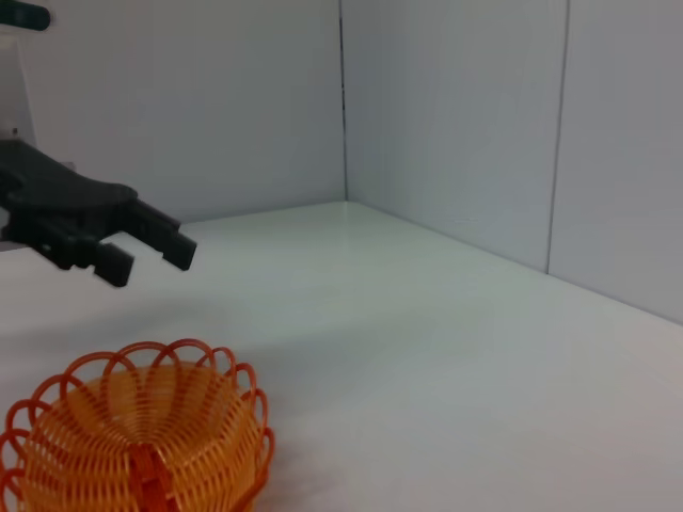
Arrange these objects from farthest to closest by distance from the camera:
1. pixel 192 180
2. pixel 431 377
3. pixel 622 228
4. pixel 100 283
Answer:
pixel 192 180 → pixel 100 283 → pixel 622 228 → pixel 431 377

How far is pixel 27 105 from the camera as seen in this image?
0.73 metres

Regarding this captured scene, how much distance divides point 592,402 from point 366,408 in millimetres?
139

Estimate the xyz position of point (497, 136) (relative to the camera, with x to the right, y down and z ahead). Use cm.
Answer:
(14.6, -11.9, 63.4)

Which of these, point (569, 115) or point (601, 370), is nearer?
point (601, 370)

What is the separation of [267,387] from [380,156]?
46.6 centimetres

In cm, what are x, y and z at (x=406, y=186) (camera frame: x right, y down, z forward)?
(7.1, -8.8, 79.2)

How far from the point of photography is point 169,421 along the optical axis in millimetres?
366

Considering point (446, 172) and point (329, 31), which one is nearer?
point (446, 172)

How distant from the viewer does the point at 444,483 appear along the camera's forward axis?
332mm

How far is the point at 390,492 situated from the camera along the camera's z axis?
12.86 inches

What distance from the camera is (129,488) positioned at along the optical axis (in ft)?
1.05

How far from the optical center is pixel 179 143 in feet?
2.65

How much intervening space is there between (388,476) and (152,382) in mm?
148

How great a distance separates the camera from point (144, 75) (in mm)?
768

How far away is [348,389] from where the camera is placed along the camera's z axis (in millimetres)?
423

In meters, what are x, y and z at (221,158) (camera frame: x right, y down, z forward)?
(-0.164, -0.129, 0.836)

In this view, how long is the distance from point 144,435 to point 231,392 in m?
0.06

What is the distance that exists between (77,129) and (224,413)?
531mm

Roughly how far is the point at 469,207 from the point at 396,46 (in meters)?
0.21

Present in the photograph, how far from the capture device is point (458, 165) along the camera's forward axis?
0.69 metres

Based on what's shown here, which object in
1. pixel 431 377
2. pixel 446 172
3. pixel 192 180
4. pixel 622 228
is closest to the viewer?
pixel 431 377
